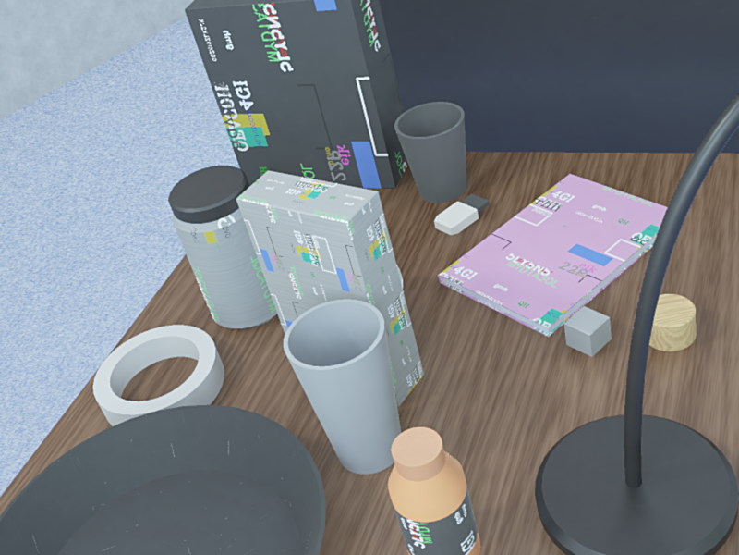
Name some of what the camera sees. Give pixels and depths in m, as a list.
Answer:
- cup [350, 386]: 0.622 m
- bottle [431, 497]: 0.562 m
- cylinder [673, 324]: 0.699 m
- plug [460, 215]: 0.889 m

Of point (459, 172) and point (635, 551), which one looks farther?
point (459, 172)

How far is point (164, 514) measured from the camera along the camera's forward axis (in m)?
0.691

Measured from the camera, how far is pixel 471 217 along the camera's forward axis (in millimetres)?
890

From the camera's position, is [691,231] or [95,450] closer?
[95,450]

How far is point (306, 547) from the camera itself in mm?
628

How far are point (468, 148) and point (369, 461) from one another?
2.046 ft

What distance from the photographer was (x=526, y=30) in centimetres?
108.3

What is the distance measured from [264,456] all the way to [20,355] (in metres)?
1.975

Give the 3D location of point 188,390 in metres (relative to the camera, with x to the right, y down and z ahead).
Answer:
(-0.142, 0.089, 0.760)

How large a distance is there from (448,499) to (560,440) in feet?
0.397

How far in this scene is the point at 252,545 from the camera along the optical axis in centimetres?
65.3

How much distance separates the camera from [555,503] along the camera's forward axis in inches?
23.98

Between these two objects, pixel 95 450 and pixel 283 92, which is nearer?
pixel 95 450

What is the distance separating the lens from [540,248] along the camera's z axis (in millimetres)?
828

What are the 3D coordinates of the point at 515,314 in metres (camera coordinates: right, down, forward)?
(0.118, 0.030, 0.777)

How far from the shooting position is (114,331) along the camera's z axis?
8.129 ft

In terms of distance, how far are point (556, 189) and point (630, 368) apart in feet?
1.207
